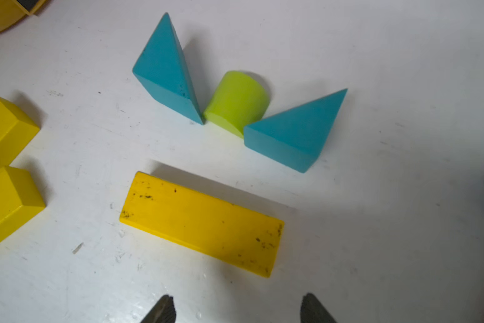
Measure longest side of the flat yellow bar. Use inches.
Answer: approx. 3.5 inches
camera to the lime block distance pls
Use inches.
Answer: approx. 4.9 inches
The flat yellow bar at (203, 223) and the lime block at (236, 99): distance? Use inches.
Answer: approx. 2.8 inches
